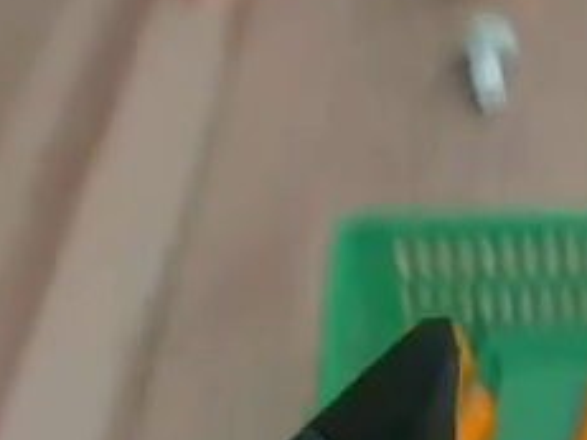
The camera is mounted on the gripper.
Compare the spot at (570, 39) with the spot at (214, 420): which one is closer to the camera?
the spot at (214, 420)
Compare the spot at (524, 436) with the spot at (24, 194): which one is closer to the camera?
the spot at (524, 436)
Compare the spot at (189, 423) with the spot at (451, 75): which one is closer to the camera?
the spot at (189, 423)
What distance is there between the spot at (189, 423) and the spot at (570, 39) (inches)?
9 in
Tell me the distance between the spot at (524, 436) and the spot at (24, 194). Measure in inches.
9 in
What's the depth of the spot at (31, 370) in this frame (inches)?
12 in
